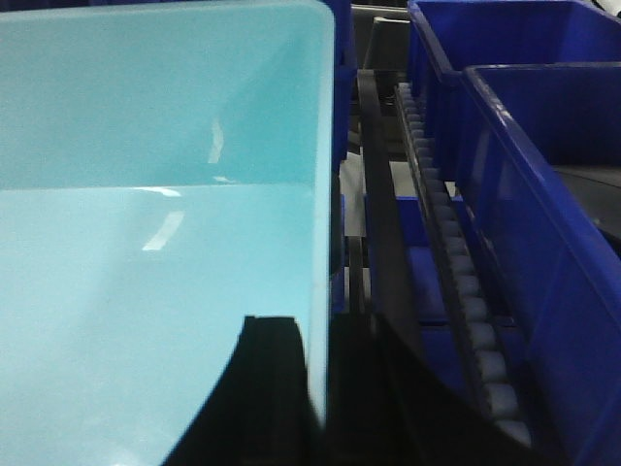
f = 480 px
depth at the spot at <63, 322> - 22.6 centimeters
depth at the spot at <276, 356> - 9.7 centimeters
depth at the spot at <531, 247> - 41.6 centimeters
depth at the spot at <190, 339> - 23.5 centimeters
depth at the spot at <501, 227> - 50.1 centimeters
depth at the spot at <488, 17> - 96.9 centimeters
